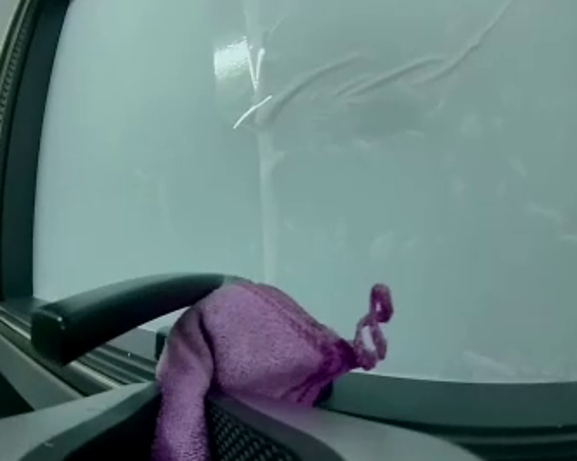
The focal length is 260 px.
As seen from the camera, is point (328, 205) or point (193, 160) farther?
point (193, 160)

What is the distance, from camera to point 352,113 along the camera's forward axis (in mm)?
182

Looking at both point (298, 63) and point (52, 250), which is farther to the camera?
point (52, 250)

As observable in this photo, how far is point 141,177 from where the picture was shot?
8.99 inches

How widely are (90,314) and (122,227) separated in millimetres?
219

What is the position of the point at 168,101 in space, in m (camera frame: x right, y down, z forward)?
(-0.108, -0.130, 0.226)

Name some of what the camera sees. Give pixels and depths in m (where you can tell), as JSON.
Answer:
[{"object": "black window handle", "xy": [108, 311]}, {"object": "purple cloth", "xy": [238, 356], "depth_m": 0.095}, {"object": "bottom rail", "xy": [541, 401]}]

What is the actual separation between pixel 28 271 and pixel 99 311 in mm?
421

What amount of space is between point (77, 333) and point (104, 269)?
0.795 ft

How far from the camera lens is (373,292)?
6.66 inches

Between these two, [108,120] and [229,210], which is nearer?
[229,210]

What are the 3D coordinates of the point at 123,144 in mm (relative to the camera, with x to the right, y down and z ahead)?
(-171, -99, 240)

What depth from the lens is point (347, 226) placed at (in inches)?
6.99

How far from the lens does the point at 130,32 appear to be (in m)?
0.26

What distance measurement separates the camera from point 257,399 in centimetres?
9.1

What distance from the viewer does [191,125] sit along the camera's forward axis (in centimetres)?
21.7

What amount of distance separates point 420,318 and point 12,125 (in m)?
0.57

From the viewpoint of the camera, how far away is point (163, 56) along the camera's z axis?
0.767 ft
